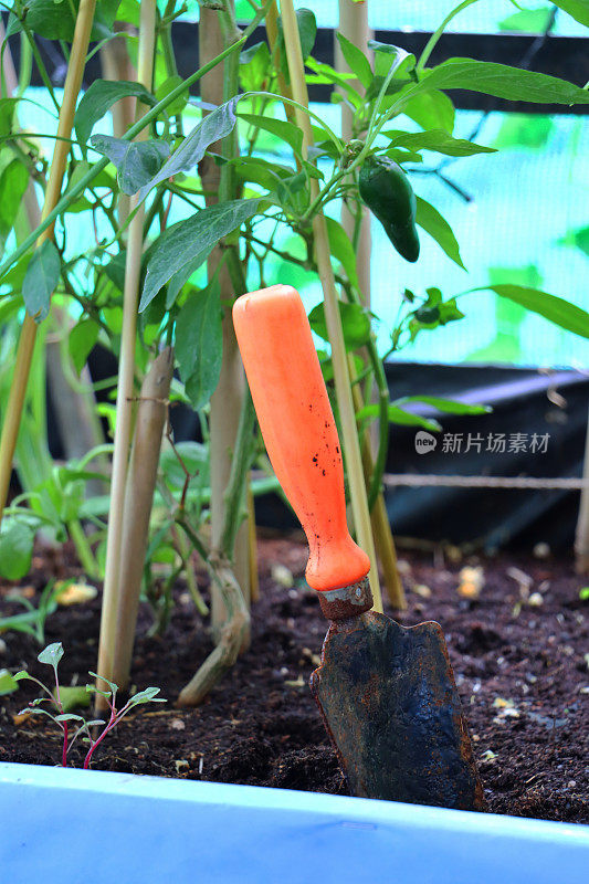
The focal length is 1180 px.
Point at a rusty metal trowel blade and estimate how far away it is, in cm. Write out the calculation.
Pixel: (397, 713)
Opposite edges: (348, 620), (443, 806)
Apparent size = sqrt((443 - 348)^2 + (806 - 620)^2) = 209 px
Actual size ≈ 9.8 cm
Depth = focal length * actual size / apparent size = 1180 * 9.8 / 209 = 55.3 cm
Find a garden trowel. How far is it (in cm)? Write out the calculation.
Pixel: (361, 643)
Opposite edges: (251, 294), (428, 802)
Apparent size = sqrt((428 - 251)^2 + (802 - 294)^2) = 538 px
Actual size ≈ 25.0 cm
Depth = focal length * actual size / apparent size = 1180 * 25.0 / 538 = 54.8 cm
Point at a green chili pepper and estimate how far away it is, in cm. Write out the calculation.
Pixel: (391, 203)
Opposite edges: (372, 156), (414, 260)
Apparent size = sqrt((414 - 372)^2 + (260 - 156)^2) = 112 px
Actual size ≈ 5.2 cm
Depth = focal length * actual size / apparent size = 1180 * 5.2 / 112 = 54.8 cm
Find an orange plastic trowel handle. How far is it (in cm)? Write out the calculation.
Pixel: (300, 429)
Opposite edges: (262, 290), (342, 586)
Apparent size = sqrt((342 - 262)^2 + (586 - 290)^2) = 307 px
Actual size ≈ 13.4 cm
Depth = focal length * actual size / apparent size = 1180 * 13.4 / 307 = 51.5 cm
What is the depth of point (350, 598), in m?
0.540
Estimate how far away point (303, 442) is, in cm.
51.3
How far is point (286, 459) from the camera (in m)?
0.515
